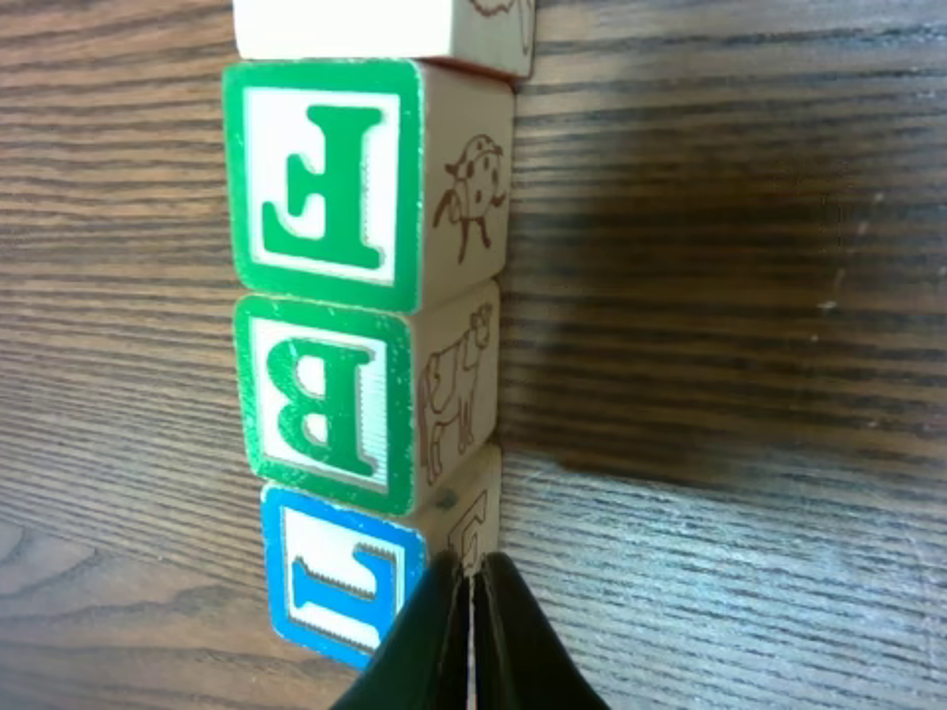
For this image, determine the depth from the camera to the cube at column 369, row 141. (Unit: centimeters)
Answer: Around 8 cm.
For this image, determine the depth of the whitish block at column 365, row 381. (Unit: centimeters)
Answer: Around 9 cm.
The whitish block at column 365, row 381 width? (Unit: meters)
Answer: Around 0.04 m.
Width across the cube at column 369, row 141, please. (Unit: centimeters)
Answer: Around 4 cm.
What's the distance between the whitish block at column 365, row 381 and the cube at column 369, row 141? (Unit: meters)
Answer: Around 0.03 m.
